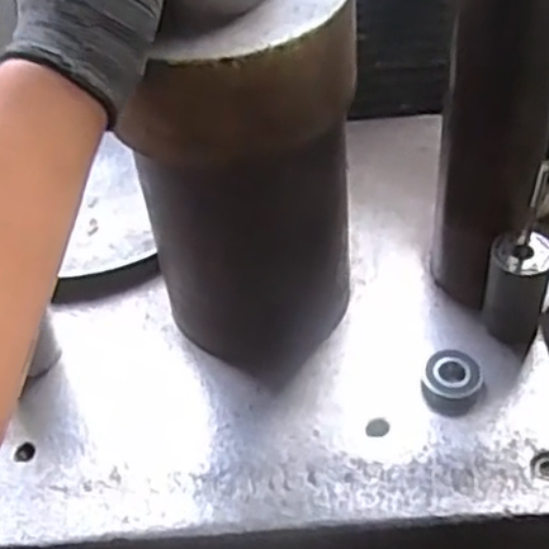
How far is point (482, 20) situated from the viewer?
1.513 ft

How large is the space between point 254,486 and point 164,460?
6.0 centimetres

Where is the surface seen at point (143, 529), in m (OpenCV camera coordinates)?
(-0.077, 0.149, 0.517)

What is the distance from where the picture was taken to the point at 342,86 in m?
0.459

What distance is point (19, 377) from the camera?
329mm

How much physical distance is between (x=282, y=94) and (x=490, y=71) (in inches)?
5.17

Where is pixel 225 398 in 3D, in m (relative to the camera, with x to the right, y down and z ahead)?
(-0.033, 0.082, 0.574)

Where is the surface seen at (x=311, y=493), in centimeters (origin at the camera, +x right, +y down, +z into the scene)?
(2.2, 12.9, 52.0)

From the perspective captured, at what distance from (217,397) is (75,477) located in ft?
0.335

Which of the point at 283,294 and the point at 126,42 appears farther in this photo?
the point at 283,294

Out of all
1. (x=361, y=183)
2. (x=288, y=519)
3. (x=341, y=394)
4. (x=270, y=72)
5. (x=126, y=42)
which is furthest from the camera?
(x=361, y=183)

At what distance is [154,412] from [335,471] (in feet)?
0.414

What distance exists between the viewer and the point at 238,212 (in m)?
0.493

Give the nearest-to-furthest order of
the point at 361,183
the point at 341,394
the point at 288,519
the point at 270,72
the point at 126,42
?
the point at 126,42, the point at 270,72, the point at 288,519, the point at 341,394, the point at 361,183

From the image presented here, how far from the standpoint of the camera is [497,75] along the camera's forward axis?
1.562ft

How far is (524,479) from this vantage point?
520 millimetres

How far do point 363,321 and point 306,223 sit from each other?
0.390 feet

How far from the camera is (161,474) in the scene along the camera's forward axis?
1.777ft

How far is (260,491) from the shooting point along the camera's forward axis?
1.731 feet

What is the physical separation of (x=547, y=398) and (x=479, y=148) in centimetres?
16.7

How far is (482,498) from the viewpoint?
51.3 centimetres

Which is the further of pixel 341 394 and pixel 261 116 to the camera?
pixel 341 394
